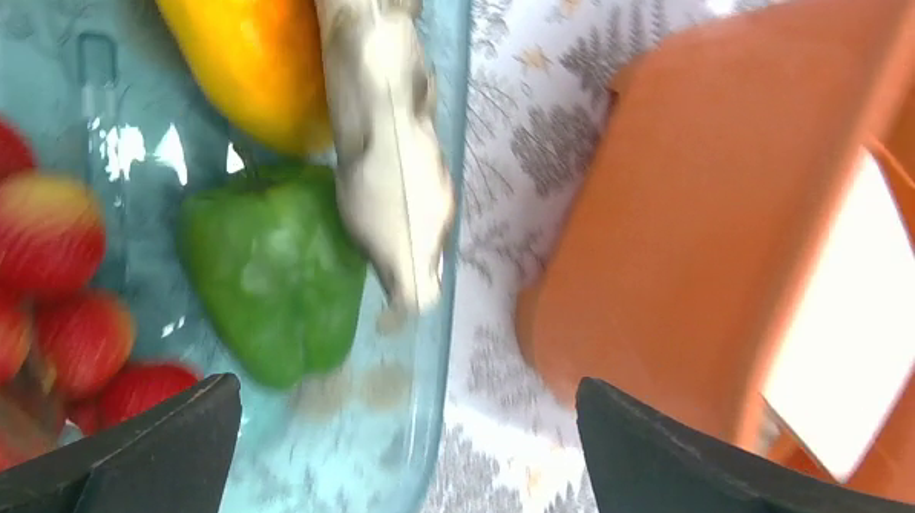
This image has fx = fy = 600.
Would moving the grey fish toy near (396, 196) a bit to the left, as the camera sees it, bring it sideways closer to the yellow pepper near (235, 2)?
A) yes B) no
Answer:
A
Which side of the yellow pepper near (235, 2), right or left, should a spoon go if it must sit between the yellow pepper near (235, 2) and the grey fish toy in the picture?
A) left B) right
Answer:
B
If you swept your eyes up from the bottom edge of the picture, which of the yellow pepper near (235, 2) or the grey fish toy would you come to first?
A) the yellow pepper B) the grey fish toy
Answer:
B
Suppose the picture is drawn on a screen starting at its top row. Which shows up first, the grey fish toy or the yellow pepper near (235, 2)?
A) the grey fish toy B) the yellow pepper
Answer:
B
